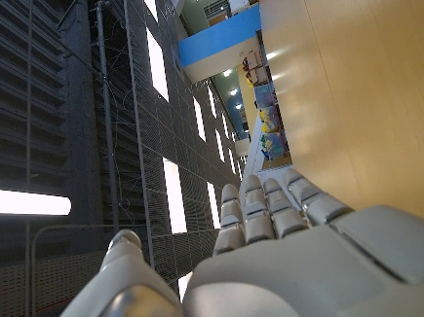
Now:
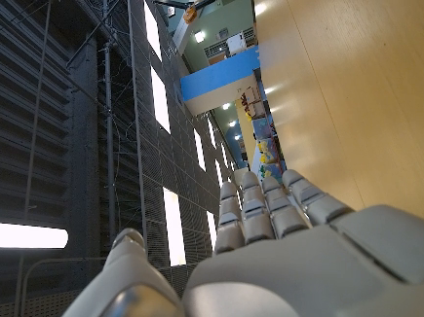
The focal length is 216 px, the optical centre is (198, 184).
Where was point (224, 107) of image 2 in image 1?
[225, 74]
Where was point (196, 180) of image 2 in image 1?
[196, 150]
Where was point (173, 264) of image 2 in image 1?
[174, 231]
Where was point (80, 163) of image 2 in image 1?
[78, 133]
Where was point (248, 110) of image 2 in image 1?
[249, 76]
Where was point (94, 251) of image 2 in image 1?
[97, 219]
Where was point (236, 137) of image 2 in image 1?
[237, 106]
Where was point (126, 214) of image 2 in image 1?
[127, 185]
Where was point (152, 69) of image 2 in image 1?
[148, 31]
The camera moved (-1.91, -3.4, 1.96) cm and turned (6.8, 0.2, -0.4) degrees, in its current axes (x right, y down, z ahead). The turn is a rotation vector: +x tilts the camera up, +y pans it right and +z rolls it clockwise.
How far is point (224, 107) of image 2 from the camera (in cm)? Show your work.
Same point in image 1: (225, 74)
Lens distortion: small, but non-square pixels can throw off triangulation
Depth by eye ≈ 486.3 cm
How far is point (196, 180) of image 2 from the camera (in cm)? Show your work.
Same point in image 1: (196, 150)
Lens distortion: small
Corrected for the turn = (196, 150) rotated by (-6.8, -0.2, 0.4) degrees = (195, 176)
Disparity in y = 176 − 180 = -4 px, too small to triangulate
Depth by eye ≈ 437.9 cm
